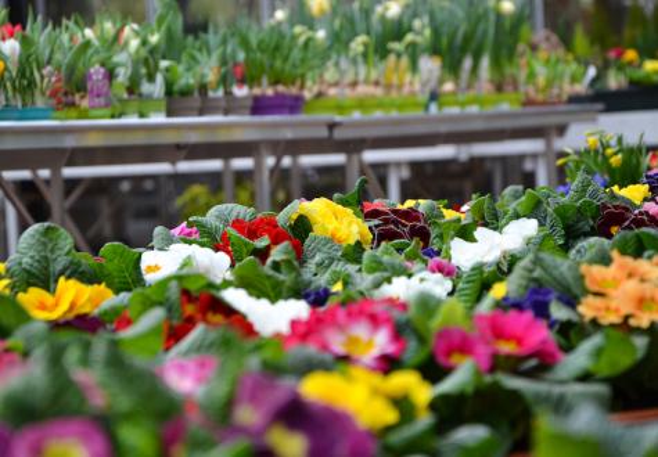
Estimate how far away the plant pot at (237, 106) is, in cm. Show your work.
Edge pixels: (226, 105), (251, 105)
Actual size ≈ 7.7 cm
Apparent size = 251 − 226 = 25 px
Focal length ≈ 1750 px
Depth = focal length × actual size / apparent size = 1750 × 7.7 / 25 = 539.0 cm
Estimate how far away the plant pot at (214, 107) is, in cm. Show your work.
Edge pixels: (201, 105), (226, 105)
Actual size ≈ 7.2 cm
Apparent size = 226 − 201 = 25 px
Depth = focal length × actual size / apparent size = 1750 × 7.2 / 25 = 504.0 cm
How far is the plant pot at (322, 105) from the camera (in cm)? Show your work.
Edge pixels: (304, 104), (340, 106)
Actual size ≈ 11.8 cm
Apparent size = √((340 − 304)² + (106 − 104)²) = 36 px
Depth = focal length × actual size / apparent size = 1750 × 11.8 / 36 = 573.6 cm
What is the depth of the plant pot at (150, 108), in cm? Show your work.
Edge pixels: (137, 107), (166, 107)
Actual size ≈ 7.6 cm
Apparent size = 166 − 137 = 29 px
Depth = focal length × actual size / apparent size = 1750 × 7.6 / 29 = 458.6 cm
